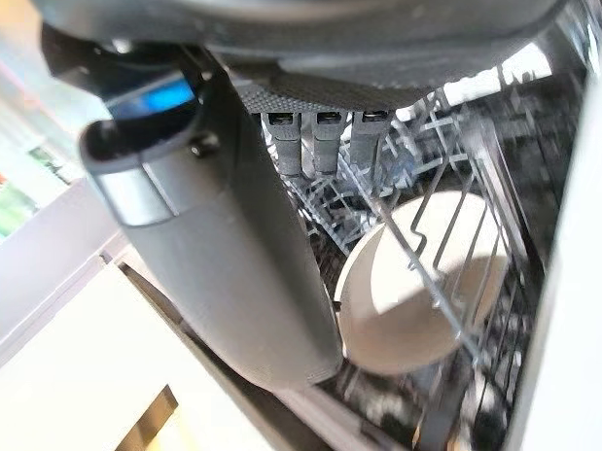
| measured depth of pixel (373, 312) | 380 millimetres |
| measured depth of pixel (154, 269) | 68 millimetres |
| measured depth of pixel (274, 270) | 68 millimetres |
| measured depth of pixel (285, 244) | 68 millimetres |
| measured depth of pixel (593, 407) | 141 millimetres |
